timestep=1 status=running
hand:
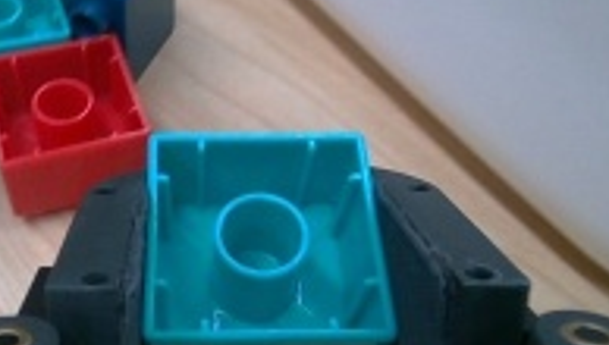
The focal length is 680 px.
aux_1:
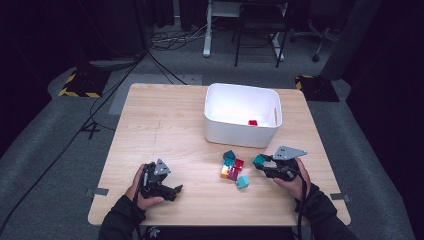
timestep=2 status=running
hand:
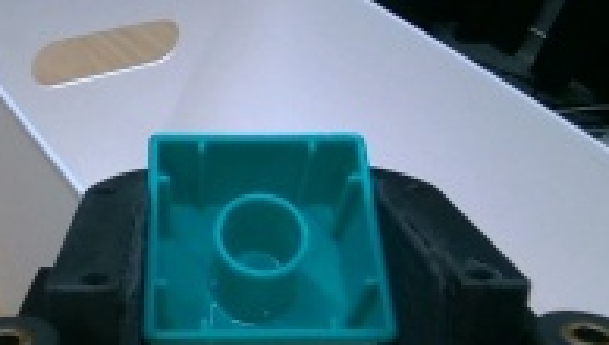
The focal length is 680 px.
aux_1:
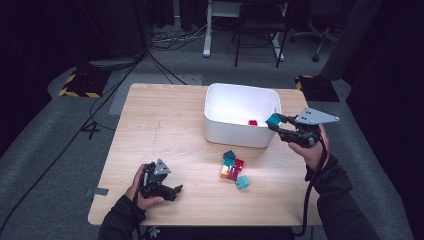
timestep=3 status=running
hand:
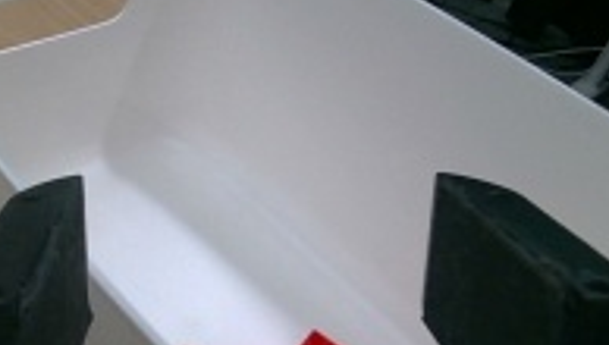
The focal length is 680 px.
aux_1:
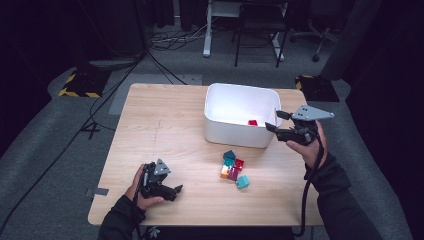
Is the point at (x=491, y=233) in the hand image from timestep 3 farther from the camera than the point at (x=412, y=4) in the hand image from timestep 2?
No.

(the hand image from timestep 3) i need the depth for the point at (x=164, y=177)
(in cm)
37.2

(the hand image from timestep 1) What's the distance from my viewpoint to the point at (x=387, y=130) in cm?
18.2

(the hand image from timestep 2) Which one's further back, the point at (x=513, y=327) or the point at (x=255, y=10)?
point at (x=255, y=10)

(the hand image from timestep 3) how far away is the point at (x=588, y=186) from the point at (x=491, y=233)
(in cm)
18.4

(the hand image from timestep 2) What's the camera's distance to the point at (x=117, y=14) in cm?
31.2

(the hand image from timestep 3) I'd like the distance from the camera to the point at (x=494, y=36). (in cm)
205.0

